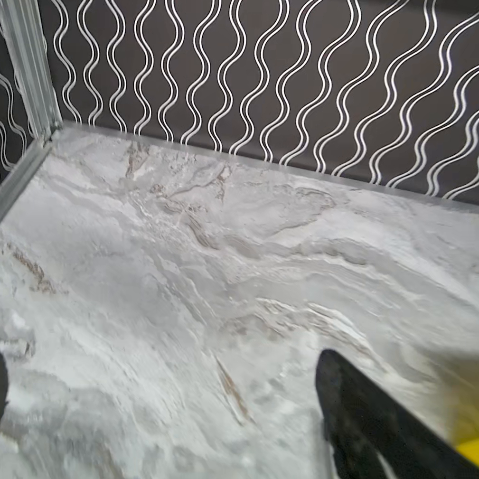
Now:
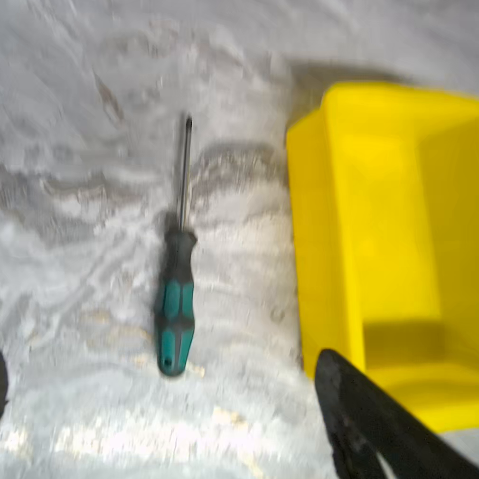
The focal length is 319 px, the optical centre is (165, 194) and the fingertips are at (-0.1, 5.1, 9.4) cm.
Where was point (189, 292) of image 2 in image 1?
out of view
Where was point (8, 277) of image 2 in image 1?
out of view
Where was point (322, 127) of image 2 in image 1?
out of view
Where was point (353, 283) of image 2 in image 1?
out of view
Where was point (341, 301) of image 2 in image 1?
out of view
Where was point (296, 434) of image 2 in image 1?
out of view
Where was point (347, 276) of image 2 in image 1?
out of view
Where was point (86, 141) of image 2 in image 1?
[208, 443]
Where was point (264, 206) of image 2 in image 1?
out of view
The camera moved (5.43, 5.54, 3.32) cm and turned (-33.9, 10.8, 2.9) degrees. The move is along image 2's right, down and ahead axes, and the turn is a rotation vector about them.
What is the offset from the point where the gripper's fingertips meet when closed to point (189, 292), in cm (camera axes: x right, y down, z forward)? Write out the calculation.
In image 1: out of view, so can't triangulate
Depth by eye ≈ 25.6 cm
Right of the camera ≈ 1.9 cm
Down from the camera ≈ 7.3 cm
From the fingertips = (right, down, depth) − fingertips = (1.9, 7.3, 25.6) − (-0.1, 5.1, 9.4) = (2.0, 2.2, 16.2) cm
Between the fingers? no
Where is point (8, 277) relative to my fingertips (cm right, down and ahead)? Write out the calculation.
In image 1: out of view, so can't triangulate
Depth by eye ≈ 25.6 cm
Right of the camera ≈ -12.6 cm
Down from the camera ≈ 6.2 cm
From the fingertips = (right, down, depth) − fingertips = (-12.6, 6.2, 25.6) − (-0.1, 5.1, 9.4) = (-12.5, 1.1, 16.2) cm
Between the fingers? no
